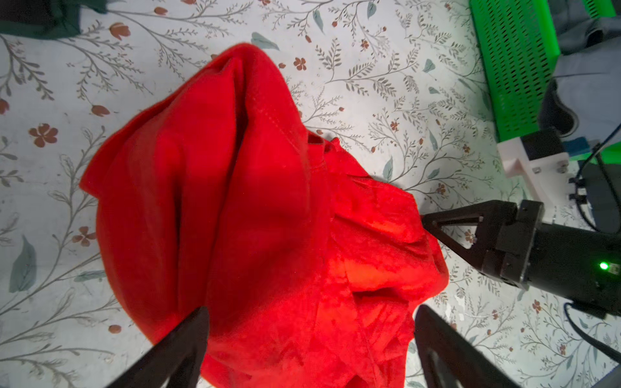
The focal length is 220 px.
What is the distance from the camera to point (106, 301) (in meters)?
0.16

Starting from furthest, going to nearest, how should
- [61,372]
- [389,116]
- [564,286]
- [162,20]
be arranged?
[389,116] → [162,20] → [564,286] → [61,372]

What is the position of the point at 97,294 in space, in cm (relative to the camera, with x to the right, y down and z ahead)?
(-15.9, 7.0, 16.2)

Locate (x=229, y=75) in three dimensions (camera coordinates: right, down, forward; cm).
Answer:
(-4.2, -5.8, 11.4)

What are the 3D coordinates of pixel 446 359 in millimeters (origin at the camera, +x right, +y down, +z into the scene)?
(45, 52, 73)

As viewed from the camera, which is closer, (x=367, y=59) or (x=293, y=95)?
(x=293, y=95)

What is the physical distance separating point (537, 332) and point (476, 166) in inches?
9.78

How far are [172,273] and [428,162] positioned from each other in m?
0.32

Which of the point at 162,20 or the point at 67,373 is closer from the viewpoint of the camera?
the point at 67,373

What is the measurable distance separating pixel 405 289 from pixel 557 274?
4.63 inches

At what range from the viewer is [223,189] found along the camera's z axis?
0.12 m

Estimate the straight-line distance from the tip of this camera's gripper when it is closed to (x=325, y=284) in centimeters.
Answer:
9.6

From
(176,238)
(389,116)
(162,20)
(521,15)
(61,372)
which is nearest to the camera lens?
(176,238)

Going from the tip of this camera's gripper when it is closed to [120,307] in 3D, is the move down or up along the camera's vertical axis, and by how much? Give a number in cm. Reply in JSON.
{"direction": "down", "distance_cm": 3.0}

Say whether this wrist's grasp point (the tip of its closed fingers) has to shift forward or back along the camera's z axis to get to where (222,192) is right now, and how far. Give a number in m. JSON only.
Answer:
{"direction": "forward", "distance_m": 0.022}

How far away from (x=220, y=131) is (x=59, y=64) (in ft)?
0.60

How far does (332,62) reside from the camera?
0.903ft

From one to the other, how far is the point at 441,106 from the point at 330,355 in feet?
1.14

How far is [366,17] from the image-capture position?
310 mm

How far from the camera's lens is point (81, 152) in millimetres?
173

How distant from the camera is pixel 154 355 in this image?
0.07 meters

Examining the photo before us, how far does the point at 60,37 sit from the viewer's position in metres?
0.18

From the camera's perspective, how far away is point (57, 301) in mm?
154

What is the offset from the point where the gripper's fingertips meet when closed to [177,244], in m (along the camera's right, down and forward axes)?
(-0.069, -0.026, 0.020)

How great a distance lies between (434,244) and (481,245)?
56 mm

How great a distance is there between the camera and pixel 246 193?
0.12m

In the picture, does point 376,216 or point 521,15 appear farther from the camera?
point 521,15
